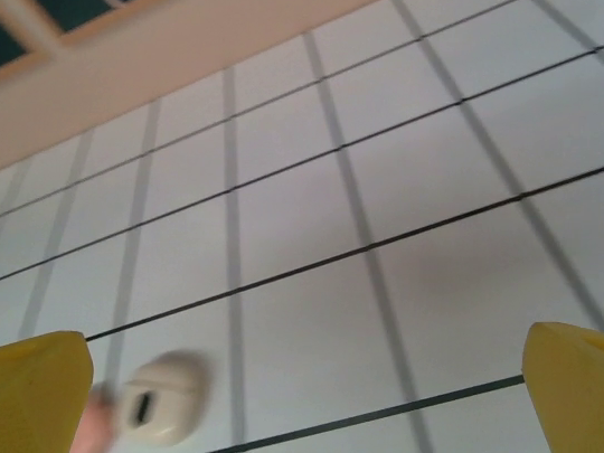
Can the hand, opened 0.19 m, get around the tile at pixel (318, 358)? True or false?
Answer: true
what is distance of the tile at pixel (318, 358) to the camera
I need it in m. No need to be exact.
Answer: 0.26 m
